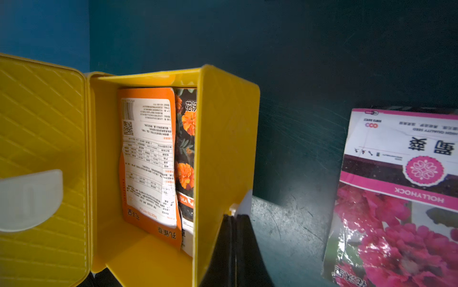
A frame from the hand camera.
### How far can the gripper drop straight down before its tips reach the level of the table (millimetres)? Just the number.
129

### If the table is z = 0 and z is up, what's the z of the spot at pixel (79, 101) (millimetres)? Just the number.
160

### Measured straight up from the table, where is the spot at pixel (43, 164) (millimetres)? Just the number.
182

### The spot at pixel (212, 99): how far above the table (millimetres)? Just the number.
142

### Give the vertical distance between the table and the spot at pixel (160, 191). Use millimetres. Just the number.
99

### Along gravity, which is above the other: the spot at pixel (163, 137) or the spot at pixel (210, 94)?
spot at pixel (210, 94)

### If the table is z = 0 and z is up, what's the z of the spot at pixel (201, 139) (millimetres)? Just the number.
146

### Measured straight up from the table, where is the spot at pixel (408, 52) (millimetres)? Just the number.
0

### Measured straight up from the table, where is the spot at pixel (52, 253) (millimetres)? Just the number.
180

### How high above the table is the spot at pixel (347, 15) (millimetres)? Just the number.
0

